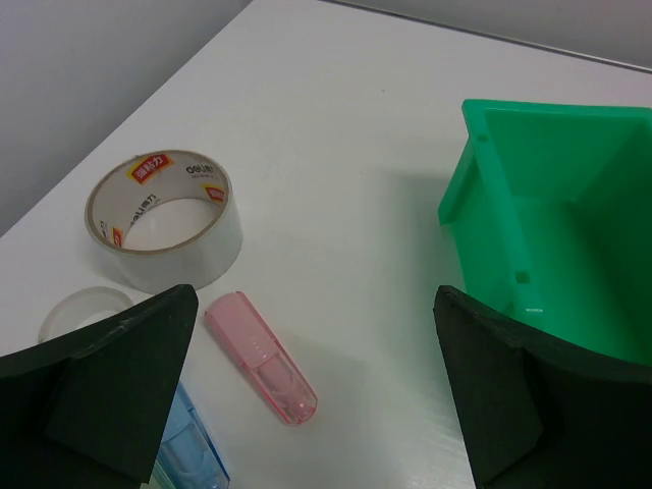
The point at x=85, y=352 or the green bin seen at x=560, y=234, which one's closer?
The point at x=85, y=352.
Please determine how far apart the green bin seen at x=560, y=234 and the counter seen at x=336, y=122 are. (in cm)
Around 20.4 centimeters.
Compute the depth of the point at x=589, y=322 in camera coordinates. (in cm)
Around 24.8 centimeters.
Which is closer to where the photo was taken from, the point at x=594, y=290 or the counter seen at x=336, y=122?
The point at x=594, y=290.
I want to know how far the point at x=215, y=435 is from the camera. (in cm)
Around 20.3 centimeters.
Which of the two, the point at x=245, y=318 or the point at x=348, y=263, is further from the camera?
The point at x=348, y=263.
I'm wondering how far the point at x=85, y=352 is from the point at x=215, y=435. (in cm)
Around 13.8 centimeters.
